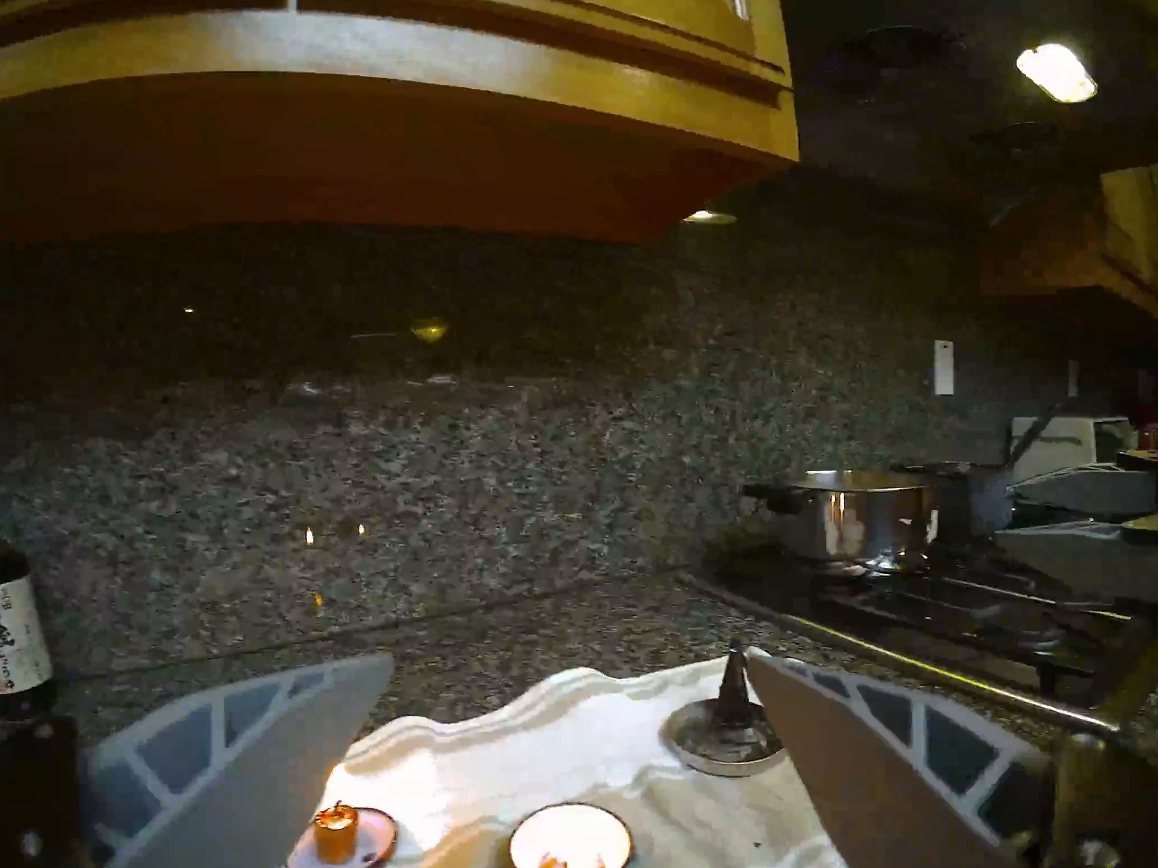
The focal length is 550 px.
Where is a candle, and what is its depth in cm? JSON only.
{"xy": [334, 825], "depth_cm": 26.7}
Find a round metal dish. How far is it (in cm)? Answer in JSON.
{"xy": [726, 751], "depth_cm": 35.2}
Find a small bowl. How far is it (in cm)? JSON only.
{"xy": [580, 833], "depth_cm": 25.7}
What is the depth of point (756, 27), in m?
0.41
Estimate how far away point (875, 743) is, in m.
0.07
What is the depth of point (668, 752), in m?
0.36
